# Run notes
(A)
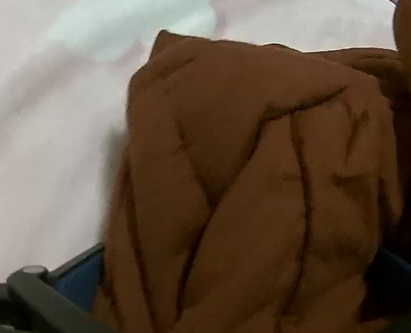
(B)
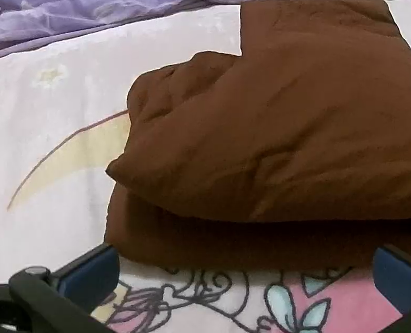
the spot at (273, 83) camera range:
26.8 cm
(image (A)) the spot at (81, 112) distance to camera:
17.7 cm
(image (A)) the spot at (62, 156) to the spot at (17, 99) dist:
3.7 cm
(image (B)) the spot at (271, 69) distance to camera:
27.7 cm
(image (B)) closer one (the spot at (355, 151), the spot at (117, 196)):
the spot at (355, 151)
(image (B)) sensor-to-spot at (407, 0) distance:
65.9 cm
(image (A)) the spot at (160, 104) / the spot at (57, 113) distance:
7.0 cm
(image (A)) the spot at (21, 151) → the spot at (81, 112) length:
3.5 cm
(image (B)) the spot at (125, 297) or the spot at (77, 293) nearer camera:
the spot at (77, 293)
